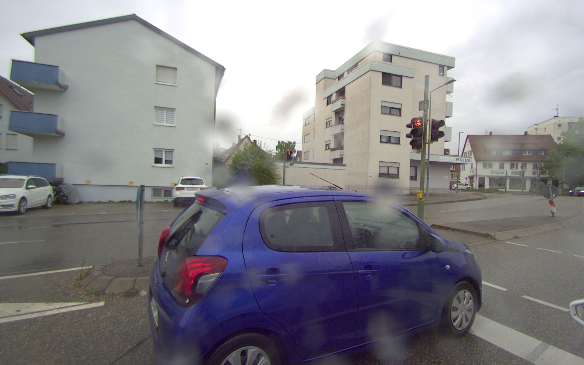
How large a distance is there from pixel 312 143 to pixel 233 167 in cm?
2493

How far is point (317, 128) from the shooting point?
40.9 meters

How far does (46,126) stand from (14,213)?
778 cm

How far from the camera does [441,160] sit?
34662mm

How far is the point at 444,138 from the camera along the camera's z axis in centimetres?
3546

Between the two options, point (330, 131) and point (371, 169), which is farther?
point (330, 131)

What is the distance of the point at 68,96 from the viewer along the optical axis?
58.8 feet

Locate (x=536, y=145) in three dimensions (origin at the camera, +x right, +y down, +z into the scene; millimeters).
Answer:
(53650, -8435, 66355)

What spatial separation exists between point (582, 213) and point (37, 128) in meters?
28.8

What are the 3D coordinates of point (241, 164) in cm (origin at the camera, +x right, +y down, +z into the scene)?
(-317, -118, 1793)

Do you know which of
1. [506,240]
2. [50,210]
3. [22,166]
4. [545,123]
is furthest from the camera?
[545,123]

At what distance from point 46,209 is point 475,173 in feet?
249

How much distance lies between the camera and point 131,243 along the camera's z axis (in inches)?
749

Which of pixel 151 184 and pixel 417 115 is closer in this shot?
pixel 417 115

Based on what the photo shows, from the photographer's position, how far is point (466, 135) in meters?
72.5

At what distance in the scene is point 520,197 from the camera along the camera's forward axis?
1336 cm

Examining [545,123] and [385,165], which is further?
[545,123]

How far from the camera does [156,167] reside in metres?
19.6

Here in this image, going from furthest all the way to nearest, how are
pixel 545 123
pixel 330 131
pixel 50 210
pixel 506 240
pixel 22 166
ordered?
pixel 545 123 > pixel 330 131 > pixel 22 166 > pixel 50 210 > pixel 506 240

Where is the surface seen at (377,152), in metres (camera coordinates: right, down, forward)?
(8.29, -3.04, 29.67)

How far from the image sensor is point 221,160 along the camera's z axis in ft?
209

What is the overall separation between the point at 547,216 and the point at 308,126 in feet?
129

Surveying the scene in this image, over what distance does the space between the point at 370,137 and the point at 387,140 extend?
1996mm
